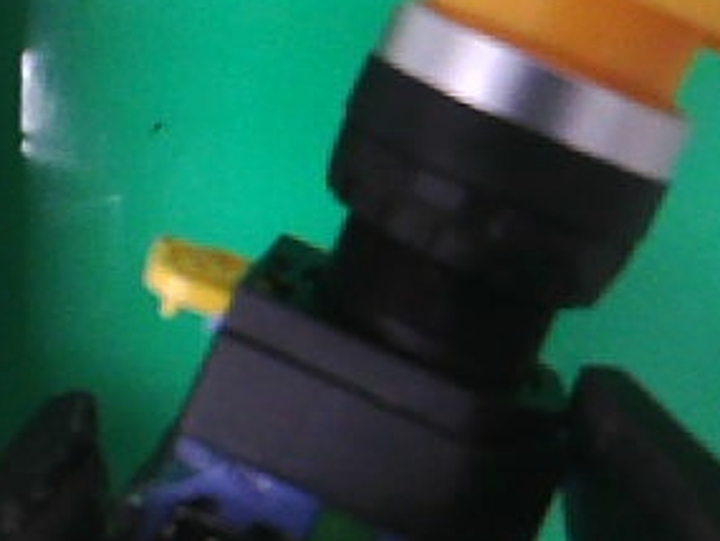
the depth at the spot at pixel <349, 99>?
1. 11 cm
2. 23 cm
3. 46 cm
1. 11 cm
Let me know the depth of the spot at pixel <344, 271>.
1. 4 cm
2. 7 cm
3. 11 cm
3. 11 cm
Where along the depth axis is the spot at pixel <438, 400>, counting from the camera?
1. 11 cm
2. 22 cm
1. 11 cm
